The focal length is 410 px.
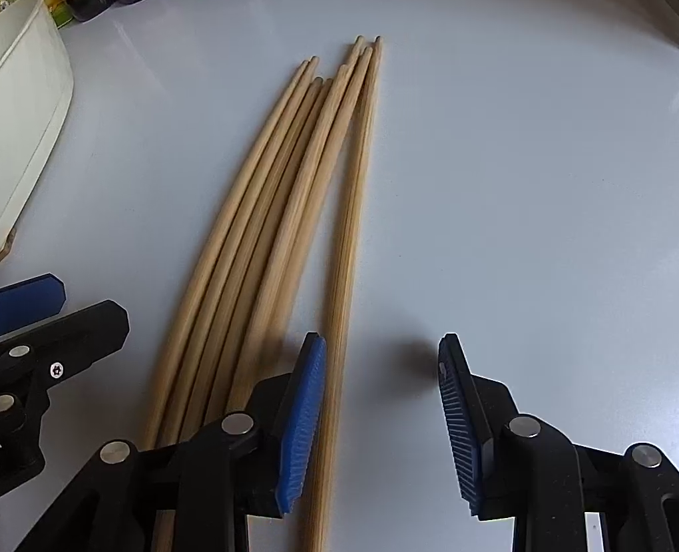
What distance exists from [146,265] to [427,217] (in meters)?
0.118

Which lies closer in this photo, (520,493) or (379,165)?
(520,493)

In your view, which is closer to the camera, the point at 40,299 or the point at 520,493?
the point at 520,493

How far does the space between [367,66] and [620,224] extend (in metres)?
0.136

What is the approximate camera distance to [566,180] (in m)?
0.141

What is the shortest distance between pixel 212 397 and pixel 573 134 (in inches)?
7.01

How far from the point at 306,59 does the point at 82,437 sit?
0.680ft

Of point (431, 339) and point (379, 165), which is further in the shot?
point (379, 165)

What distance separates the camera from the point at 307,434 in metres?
0.092

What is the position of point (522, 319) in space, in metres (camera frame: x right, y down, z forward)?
(0.060, 0.015, 0.126)

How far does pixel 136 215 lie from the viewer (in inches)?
6.90

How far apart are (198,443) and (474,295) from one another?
9.8cm

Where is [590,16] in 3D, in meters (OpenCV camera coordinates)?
(0.149, -0.158, 0.177)

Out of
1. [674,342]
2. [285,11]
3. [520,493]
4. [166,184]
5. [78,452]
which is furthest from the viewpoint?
[285,11]

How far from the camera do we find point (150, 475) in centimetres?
7.2

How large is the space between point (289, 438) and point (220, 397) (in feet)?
0.207

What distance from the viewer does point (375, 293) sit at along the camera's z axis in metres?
0.140

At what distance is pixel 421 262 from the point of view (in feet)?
0.461

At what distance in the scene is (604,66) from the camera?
160 millimetres

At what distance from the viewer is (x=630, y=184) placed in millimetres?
134

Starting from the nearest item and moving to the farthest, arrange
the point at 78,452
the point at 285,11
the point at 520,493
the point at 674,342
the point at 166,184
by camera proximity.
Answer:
the point at 520,493 < the point at 674,342 < the point at 78,452 < the point at 166,184 < the point at 285,11

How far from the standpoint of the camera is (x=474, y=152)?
0.153m

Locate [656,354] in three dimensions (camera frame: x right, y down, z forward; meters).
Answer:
(0.109, 0.030, 0.110)
